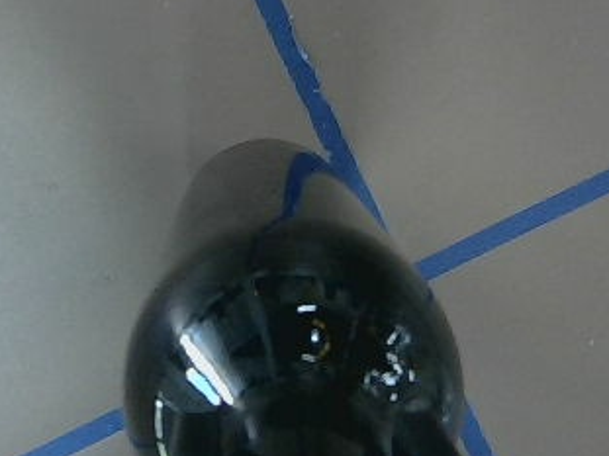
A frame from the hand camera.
Input: How far from the camera would you say pixel <349, 6> is?
Output: 0.351 m
Input: Measure the straight-line distance from pixel <349, 6> to pixel <36, 384>.
Output: 0.203 m
Input: depth of pixel <316, 319>
Output: 0.182 m
Input: Pick the nearer of pixel <435, 222> and pixel <326, 353>.
Output: pixel <326, 353>
Input: depth of pixel <427, 155>
Output: 0.375 m
Input: Compute the depth of pixel <472, 87> in camera coordinates.
Output: 0.368 m
Input: Estimate how far from the lens pixel <36, 384> is.
Output: 0.383 m
Input: how far pixel <326, 353> from pixel <316, 319>
Output: 0.007 m
